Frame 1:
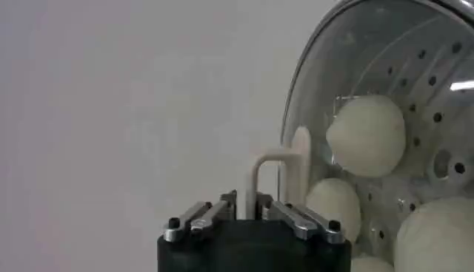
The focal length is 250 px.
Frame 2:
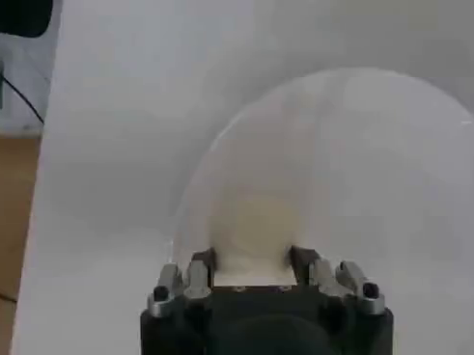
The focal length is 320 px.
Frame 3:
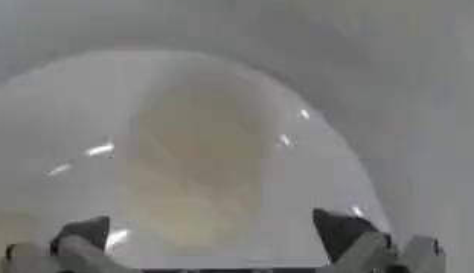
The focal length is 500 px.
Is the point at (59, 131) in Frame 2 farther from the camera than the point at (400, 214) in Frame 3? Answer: No.
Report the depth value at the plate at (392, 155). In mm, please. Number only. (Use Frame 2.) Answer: 274
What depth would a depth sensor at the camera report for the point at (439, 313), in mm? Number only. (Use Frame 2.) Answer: 280
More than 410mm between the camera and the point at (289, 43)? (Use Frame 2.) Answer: No.
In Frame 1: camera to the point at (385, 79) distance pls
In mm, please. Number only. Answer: 221
